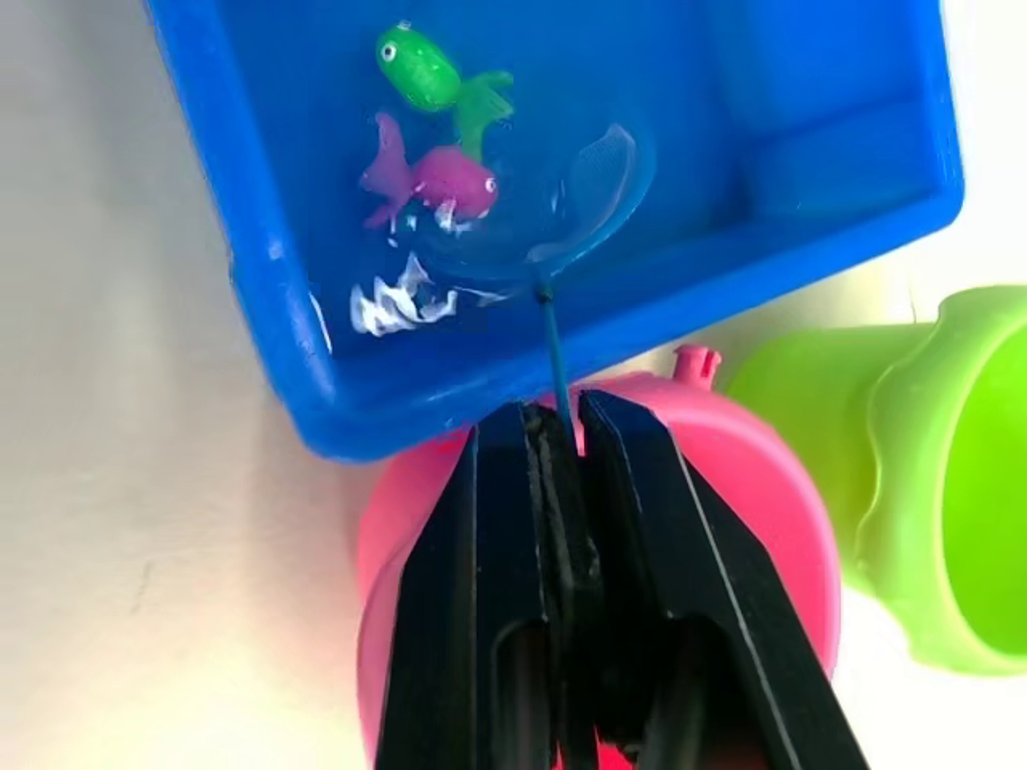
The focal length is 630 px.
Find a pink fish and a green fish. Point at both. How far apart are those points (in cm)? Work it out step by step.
Pink fish: at (429, 175), depth ≈ 17.3 cm
Green fish: at (429, 72), depth ≈ 16.7 cm
Difference in the image plane ≈ 2.6 cm
Depth difference = 17.3 - 16.7 = 0.6 cm
Distance = √(difference in the image plane² + depth difference²) = √(2.6² + 0.6²) = 2.7 cm
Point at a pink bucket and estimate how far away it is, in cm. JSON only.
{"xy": [756, 480], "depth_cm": 15.8}
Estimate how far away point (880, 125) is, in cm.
19.9
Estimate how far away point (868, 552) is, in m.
0.179
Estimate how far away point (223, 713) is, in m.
0.178
